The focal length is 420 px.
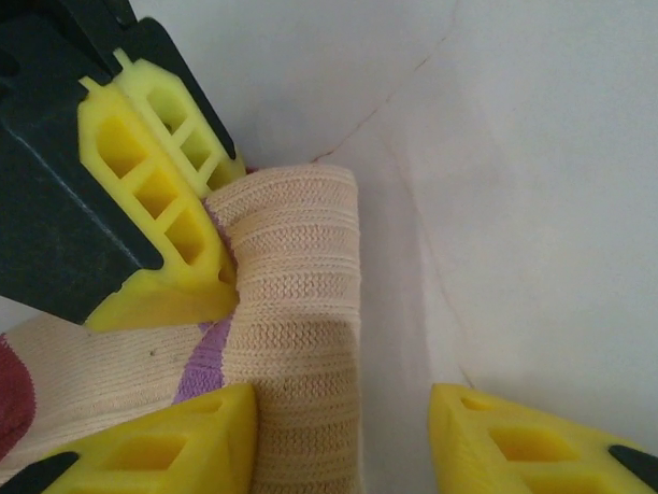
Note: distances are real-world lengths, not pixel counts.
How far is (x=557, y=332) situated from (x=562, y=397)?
1.4cm

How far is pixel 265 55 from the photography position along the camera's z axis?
0.159m

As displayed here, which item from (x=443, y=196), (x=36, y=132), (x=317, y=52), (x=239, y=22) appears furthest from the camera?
(x=239, y=22)

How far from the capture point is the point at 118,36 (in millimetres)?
87

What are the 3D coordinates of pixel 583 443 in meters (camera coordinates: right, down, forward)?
(0.039, 0.030, 0.064)

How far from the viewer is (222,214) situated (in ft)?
0.331

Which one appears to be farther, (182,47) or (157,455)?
(182,47)

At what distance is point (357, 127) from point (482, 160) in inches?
1.60

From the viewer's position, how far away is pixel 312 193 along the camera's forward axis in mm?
99

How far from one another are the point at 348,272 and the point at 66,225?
0.058 metres

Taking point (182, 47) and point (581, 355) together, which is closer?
point (581, 355)

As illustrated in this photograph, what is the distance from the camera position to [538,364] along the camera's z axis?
94 mm

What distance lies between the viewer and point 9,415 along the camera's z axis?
0.161 m

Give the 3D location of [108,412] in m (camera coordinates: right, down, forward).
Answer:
(-0.075, 0.056, 0.142)

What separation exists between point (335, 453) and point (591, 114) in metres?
0.098

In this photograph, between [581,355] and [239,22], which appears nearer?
[581,355]

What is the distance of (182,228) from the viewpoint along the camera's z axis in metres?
0.095

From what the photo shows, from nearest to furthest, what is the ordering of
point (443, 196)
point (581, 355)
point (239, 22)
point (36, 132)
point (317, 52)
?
point (36, 132) < point (581, 355) < point (443, 196) < point (317, 52) < point (239, 22)

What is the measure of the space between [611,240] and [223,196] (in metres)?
0.089

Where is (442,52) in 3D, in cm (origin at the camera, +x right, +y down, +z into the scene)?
(3.3, -5.7, 12.3)

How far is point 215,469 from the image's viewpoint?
0.068m

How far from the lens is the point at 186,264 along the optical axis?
91mm

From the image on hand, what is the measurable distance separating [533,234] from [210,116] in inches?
3.35
